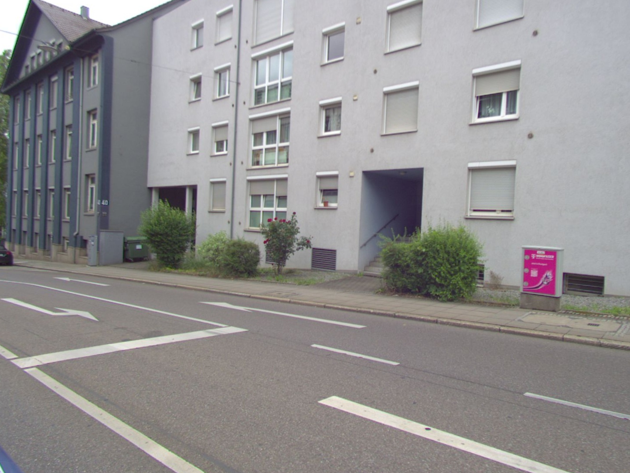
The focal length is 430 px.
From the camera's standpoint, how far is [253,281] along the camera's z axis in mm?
15412

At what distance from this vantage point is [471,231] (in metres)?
10.7

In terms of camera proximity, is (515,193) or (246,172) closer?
(515,193)

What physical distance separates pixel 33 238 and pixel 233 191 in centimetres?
2146

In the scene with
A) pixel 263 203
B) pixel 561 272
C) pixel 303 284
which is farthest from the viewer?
pixel 263 203

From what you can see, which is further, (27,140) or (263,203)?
(27,140)

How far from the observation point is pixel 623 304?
918 cm

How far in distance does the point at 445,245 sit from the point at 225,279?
8752 millimetres

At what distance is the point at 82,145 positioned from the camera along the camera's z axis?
2704 cm

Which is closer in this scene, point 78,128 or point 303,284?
point 303,284

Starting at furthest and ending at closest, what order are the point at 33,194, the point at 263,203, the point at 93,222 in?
the point at 33,194, the point at 93,222, the point at 263,203

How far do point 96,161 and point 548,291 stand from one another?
24.7 m

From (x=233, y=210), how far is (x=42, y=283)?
805 cm

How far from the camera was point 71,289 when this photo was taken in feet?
45.9

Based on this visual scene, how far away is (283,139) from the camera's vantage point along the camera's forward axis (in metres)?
18.9

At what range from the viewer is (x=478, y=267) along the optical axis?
10.3 m

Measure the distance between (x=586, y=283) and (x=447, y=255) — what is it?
396cm

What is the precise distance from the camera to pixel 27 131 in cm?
3482

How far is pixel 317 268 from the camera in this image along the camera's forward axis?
55.6 ft

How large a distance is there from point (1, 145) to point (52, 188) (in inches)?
873

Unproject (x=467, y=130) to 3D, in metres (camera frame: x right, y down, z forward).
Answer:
(4.57, -3.07, 12.79)

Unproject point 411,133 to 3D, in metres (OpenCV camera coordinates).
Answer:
(3.17, -3.27, 14.11)

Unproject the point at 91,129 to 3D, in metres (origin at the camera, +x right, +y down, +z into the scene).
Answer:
(-13.54, -6.29, 26.75)
